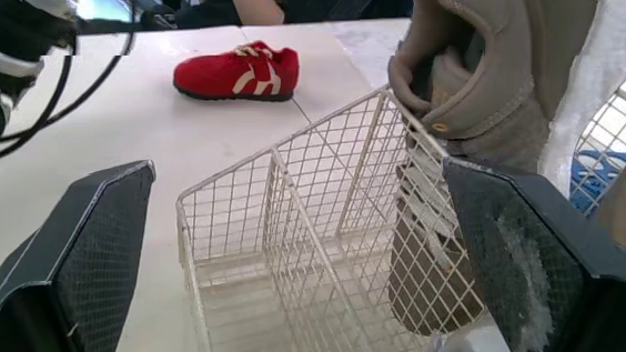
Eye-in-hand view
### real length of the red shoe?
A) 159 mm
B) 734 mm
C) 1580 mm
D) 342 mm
A

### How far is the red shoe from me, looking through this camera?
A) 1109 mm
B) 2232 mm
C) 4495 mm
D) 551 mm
D

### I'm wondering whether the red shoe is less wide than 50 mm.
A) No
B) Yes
A

